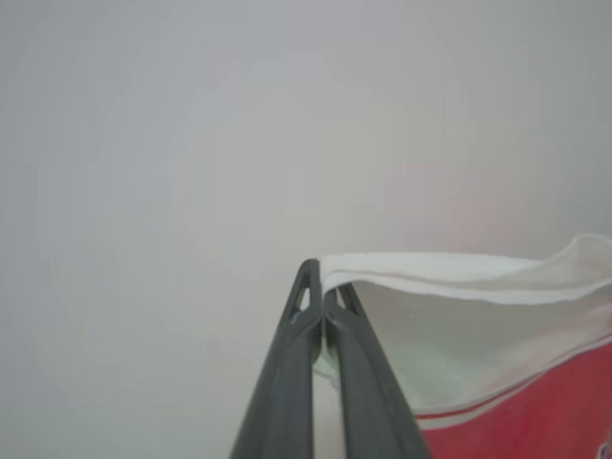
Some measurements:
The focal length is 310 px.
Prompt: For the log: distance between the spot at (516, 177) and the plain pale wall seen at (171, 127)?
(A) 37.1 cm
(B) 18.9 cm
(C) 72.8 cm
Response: (A) 37.1 cm

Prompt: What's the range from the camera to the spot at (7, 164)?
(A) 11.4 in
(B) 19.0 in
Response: (A) 11.4 in

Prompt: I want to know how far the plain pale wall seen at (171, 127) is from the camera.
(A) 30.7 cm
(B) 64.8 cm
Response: (A) 30.7 cm

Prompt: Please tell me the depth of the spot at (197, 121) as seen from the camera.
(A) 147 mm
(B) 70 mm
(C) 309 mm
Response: (C) 309 mm

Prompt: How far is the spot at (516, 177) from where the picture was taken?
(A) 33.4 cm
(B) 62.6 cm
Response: (A) 33.4 cm

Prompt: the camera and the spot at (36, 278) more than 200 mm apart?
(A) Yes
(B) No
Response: (A) Yes

